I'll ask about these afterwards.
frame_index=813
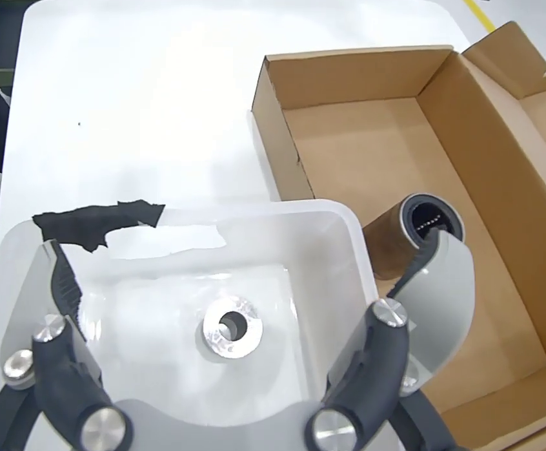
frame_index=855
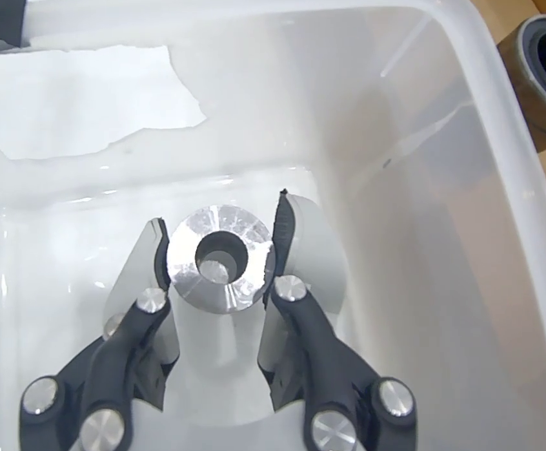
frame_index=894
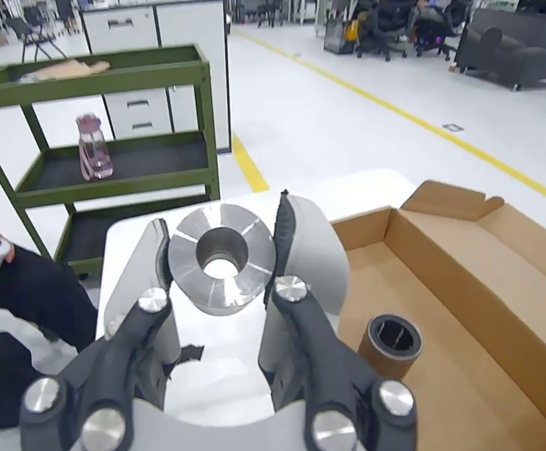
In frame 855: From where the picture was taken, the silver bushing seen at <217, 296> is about 0.101 metres away.
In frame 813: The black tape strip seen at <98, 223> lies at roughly 0.154 metres from the camera.
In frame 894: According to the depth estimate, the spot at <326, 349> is 0.077 metres from the camera.
